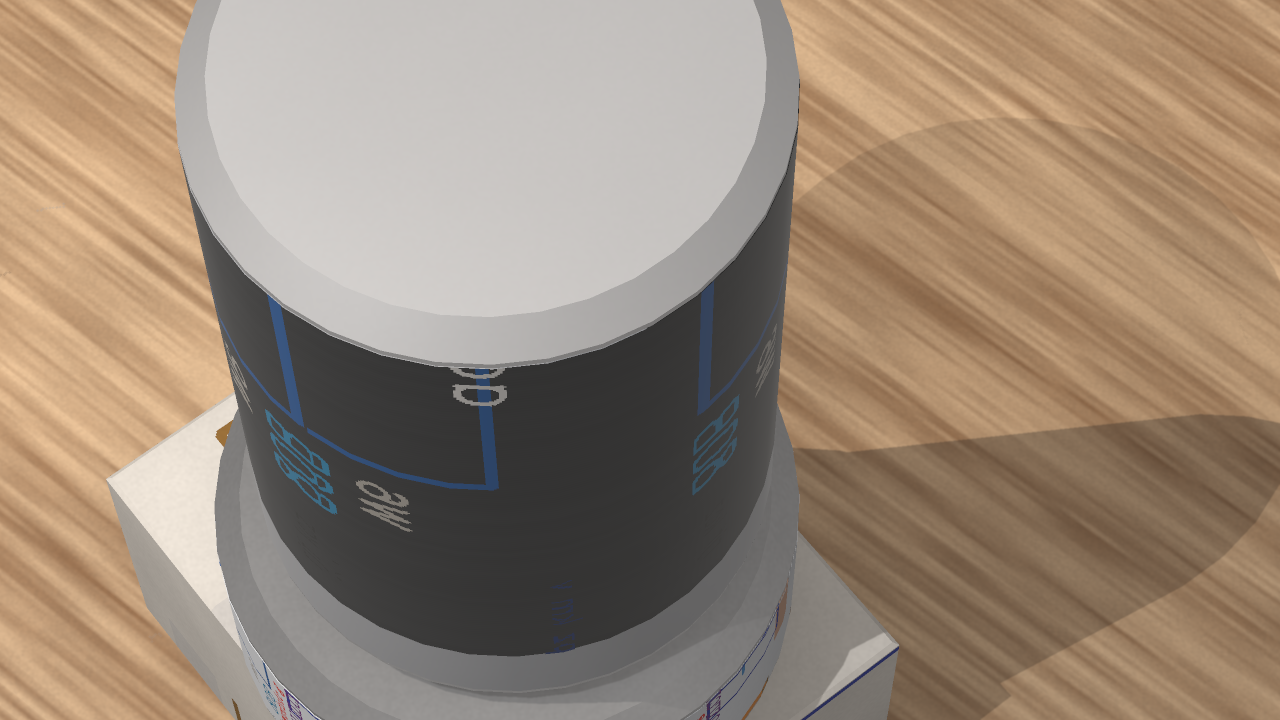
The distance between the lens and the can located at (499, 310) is 40.6 cm.
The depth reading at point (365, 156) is 41.5 cm.
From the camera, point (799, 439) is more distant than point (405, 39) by 19.6 cm.
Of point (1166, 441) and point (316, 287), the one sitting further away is point (1166, 441).
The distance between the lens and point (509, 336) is 40.7 cm.
